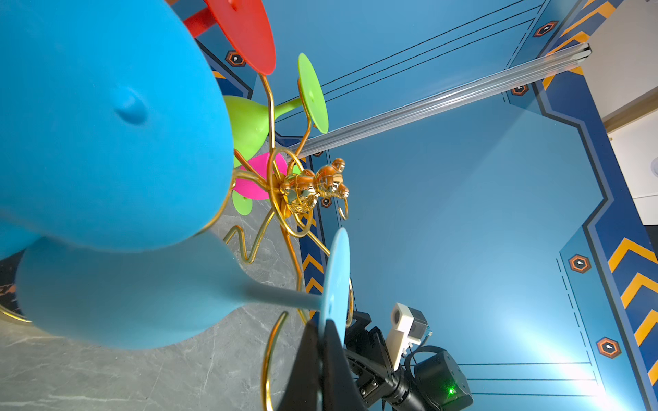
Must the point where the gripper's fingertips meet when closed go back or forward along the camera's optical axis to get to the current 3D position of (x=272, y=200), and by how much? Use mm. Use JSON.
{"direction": "forward", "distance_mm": 73}

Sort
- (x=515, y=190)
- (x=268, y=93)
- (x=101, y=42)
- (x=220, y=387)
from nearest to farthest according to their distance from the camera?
(x=101, y=42)
(x=268, y=93)
(x=220, y=387)
(x=515, y=190)

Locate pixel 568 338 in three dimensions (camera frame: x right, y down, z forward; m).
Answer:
(0.650, 0.337, 0.606)

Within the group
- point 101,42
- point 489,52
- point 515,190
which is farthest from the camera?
point 515,190

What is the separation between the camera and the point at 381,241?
80.4 centimetres

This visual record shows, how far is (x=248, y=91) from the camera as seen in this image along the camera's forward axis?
0.59 meters

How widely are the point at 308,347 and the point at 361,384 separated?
1.110 feet

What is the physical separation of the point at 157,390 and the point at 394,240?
0.68 metres

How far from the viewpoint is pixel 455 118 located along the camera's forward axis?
30.08 inches

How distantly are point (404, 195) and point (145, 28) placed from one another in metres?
0.80

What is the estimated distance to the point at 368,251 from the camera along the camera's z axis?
0.82m

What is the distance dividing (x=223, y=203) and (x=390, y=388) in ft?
1.21

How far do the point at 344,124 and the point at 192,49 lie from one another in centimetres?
79.5

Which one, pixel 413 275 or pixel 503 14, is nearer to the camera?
pixel 503 14

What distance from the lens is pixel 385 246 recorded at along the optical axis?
2.619 feet

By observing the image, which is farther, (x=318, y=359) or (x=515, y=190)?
(x=515, y=190)

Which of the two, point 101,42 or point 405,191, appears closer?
point 101,42

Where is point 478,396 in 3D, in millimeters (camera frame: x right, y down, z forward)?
(452, 522, 661)

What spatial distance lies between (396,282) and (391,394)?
426 mm

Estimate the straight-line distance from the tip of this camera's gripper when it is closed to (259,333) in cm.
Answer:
52.9

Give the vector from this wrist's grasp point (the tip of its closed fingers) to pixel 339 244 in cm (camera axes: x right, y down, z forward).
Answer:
(1.0, -3.1, 2.3)

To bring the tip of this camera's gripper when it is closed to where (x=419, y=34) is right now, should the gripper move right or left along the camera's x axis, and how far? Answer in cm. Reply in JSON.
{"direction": "right", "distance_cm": 22.4}

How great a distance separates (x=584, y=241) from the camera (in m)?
0.62

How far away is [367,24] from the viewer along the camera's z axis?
471 mm

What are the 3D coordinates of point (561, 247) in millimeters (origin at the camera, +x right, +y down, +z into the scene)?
(659, 117, 631)

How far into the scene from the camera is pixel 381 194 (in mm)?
823

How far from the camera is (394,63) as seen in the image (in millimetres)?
593
